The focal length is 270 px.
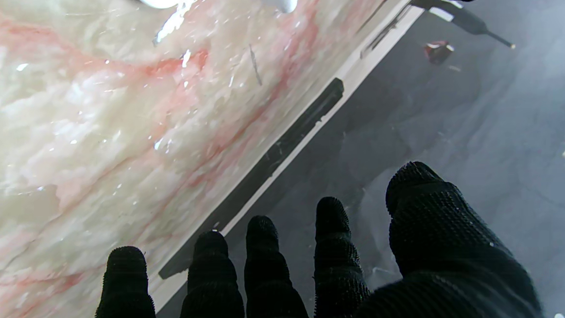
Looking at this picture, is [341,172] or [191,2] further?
[341,172]

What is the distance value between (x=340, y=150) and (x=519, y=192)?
0.353 m

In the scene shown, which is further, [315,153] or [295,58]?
[315,153]

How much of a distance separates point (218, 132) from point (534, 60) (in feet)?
2.306

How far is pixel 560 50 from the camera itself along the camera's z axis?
58.7 centimetres

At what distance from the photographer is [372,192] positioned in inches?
21.47

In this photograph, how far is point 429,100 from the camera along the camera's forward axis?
1.932 feet

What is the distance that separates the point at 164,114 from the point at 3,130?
0.408 feet

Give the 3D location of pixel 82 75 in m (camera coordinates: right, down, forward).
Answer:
(-0.130, -0.054, 0.170)

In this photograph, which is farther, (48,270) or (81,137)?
(48,270)

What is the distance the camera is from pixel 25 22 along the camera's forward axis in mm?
129

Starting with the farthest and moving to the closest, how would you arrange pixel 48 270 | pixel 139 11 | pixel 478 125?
pixel 478 125, pixel 48 270, pixel 139 11

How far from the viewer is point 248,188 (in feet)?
1.917

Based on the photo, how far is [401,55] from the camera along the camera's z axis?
633 millimetres

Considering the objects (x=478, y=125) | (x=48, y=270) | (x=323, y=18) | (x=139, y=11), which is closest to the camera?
(x=139, y=11)

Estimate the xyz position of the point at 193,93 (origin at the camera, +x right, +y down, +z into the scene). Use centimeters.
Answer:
(-9.4, -7.0, 28.1)

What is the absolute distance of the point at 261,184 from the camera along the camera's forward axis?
0.582 m

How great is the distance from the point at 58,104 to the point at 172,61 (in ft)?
0.300

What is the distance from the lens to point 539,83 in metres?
0.572

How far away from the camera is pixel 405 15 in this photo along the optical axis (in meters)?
0.666

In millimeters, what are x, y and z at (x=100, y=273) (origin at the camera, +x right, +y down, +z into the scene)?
(-259, 164, 371)

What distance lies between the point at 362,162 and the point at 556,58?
1.621 feet

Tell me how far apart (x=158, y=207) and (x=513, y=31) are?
0.831 metres
